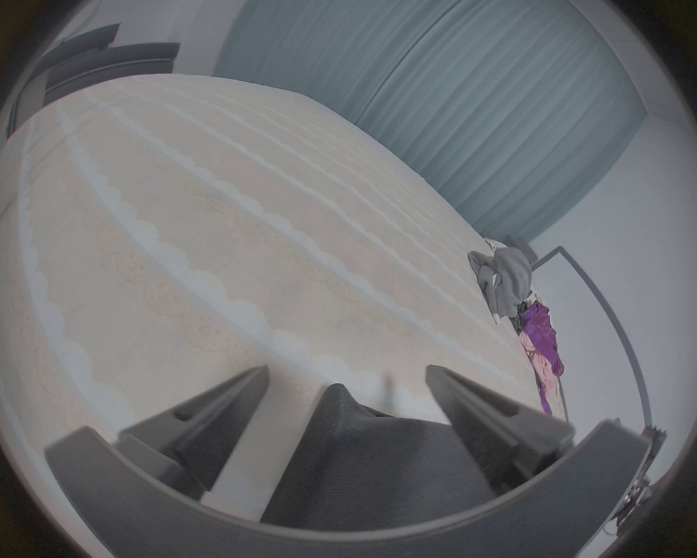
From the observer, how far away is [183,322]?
0.073m

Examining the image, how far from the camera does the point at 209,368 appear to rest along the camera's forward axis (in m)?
0.070

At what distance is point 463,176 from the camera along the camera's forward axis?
1.143 metres

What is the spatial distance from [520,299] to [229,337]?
0.479 meters

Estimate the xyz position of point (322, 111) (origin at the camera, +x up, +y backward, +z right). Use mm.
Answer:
(773, -684, -116)

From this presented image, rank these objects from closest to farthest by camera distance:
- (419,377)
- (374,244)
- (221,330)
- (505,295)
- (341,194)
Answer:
(221,330)
(419,377)
(374,244)
(341,194)
(505,295)

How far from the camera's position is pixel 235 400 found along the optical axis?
0.200 feet

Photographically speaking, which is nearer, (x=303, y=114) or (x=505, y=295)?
(x=505, y=295)

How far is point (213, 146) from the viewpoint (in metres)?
0.151

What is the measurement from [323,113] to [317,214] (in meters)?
0.782

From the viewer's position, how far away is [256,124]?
0.234 m

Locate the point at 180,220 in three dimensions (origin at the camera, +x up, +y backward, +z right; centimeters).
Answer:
(3.9, -9.7, -11.1)

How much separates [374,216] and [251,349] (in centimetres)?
22.0

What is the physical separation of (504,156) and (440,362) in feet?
5.254

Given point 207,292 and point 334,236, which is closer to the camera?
point 207,292

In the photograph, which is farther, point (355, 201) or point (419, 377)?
point (355, 201)

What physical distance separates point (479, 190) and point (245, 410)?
5.509ft

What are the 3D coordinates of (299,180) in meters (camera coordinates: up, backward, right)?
(0.114, -0.198, -0.056)

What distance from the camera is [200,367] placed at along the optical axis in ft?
0.223

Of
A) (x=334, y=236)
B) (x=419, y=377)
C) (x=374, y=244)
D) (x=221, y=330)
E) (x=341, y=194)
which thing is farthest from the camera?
(x=341, y=194)

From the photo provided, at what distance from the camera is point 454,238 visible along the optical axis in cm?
47.7

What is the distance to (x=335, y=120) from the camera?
657 millimetres

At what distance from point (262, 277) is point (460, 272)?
35.9 centimetres
